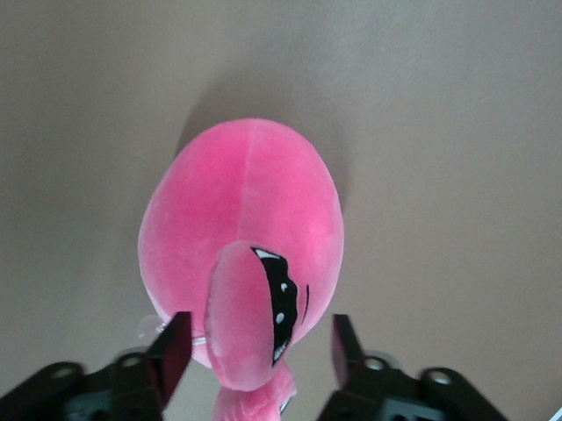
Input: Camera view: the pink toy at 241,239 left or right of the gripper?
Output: left
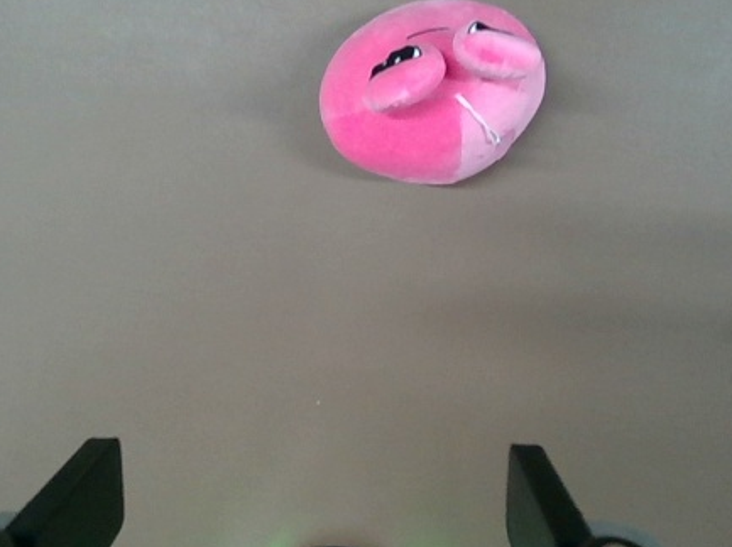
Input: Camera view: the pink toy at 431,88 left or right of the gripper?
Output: right
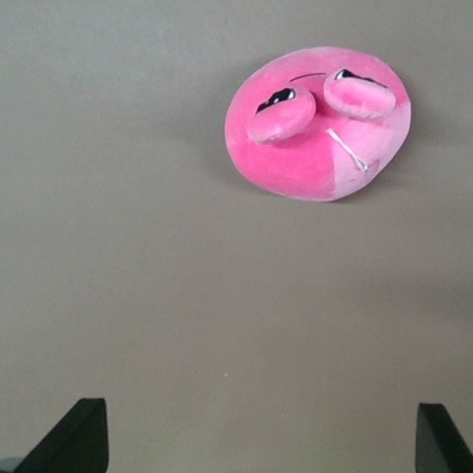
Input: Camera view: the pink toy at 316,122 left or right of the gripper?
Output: right
